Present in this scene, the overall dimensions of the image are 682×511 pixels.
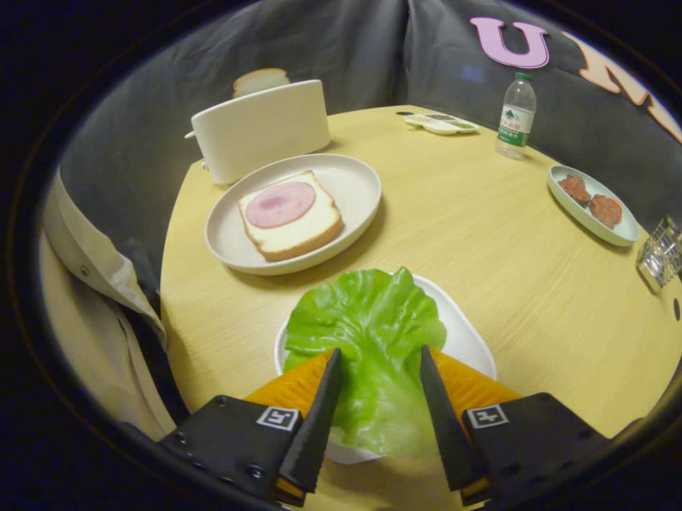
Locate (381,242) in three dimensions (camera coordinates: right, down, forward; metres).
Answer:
(0.041, -0.015, 0.231)

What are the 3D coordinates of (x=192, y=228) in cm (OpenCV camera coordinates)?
(-23.7, -4.9, 30.9)

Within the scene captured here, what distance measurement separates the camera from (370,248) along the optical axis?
22.7 centimetres

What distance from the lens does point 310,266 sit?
8.07 inches

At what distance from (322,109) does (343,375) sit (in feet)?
1.358

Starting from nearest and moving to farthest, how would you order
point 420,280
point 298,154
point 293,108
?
point 420,280
point 293,108
point 298,154

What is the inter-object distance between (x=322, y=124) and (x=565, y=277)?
431 mm

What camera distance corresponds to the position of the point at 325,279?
21.1cm

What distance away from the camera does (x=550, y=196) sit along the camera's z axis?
242 millimetres

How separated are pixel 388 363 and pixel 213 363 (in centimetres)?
16.6

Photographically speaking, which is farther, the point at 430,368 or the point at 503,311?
the point at 503,311

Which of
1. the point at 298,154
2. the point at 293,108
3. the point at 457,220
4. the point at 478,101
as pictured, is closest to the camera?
the point at 457,220

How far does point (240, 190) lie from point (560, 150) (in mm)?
744

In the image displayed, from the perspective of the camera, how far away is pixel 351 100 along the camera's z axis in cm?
74.2

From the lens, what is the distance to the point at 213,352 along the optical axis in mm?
182

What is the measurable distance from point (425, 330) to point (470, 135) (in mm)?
519

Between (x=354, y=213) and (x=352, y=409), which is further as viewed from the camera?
(x=354, y=213)

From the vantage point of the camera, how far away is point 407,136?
422mm

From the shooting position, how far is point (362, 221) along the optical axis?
0.670 feet

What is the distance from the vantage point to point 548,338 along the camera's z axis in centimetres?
12.6

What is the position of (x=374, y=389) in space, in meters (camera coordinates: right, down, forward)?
(0.016, 0.092, 0.117)

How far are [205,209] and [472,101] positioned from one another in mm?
826
